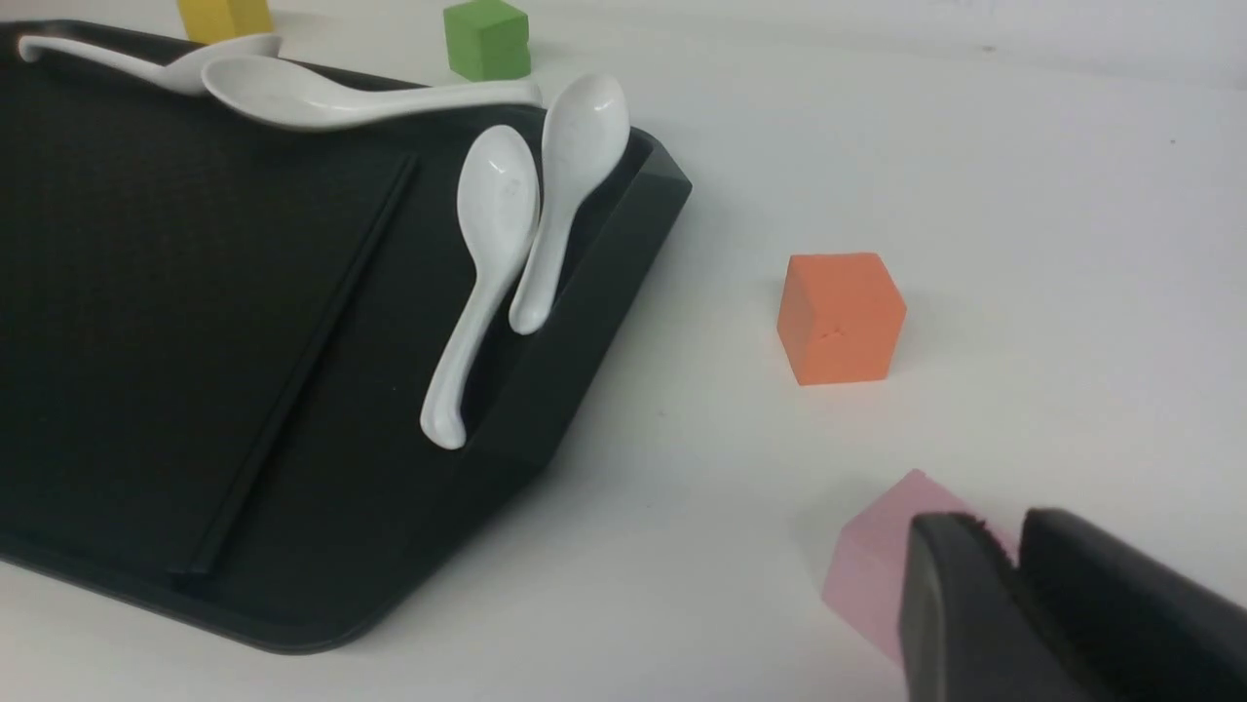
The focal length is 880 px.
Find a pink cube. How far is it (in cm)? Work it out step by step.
Position in the image: (868, 562)
Edge pixels: (856, 629), (929, 477)
Apparent span = sqrt((929 - 856)**2 + (629 - 477)**2) = 169 px
Physical span ~ 4.7 cm
Depth = focal length * physical span / apparent span = 880 * 4.7 / 169 = 24.5 cm
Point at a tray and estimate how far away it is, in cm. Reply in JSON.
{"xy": [348, 505], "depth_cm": 26.8}
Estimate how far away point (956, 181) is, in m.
0.424
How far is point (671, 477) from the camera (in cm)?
28.8
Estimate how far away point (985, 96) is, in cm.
48.7
